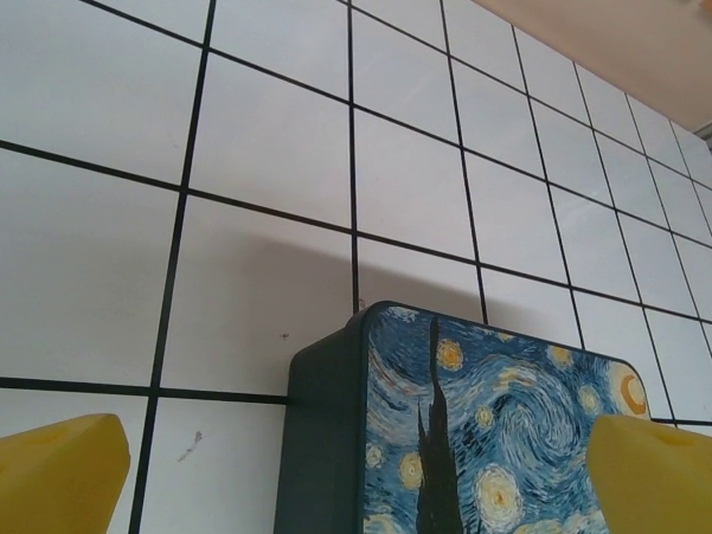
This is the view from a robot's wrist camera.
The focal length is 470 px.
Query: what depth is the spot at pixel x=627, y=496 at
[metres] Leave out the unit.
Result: 0.083
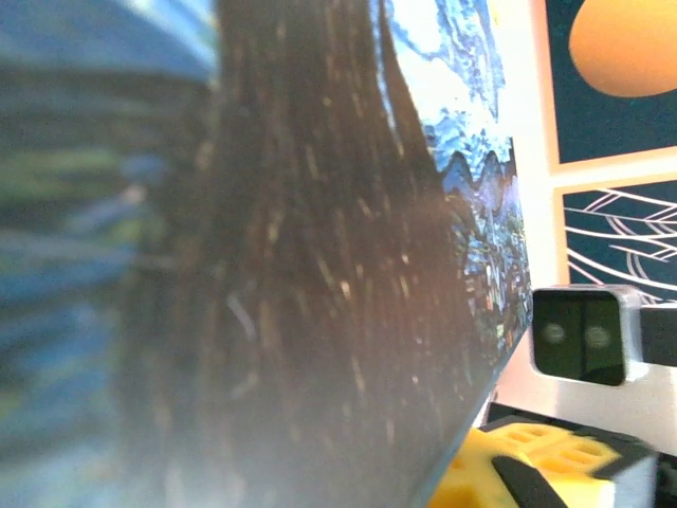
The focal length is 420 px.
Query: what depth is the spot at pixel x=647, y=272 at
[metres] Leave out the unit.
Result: 0.540
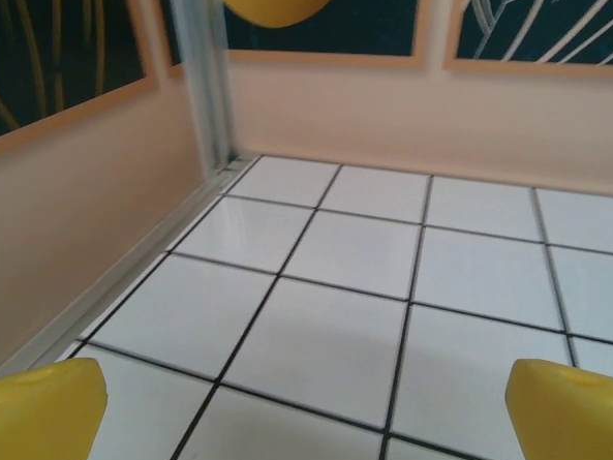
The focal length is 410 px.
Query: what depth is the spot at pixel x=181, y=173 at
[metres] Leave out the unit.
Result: 0.480
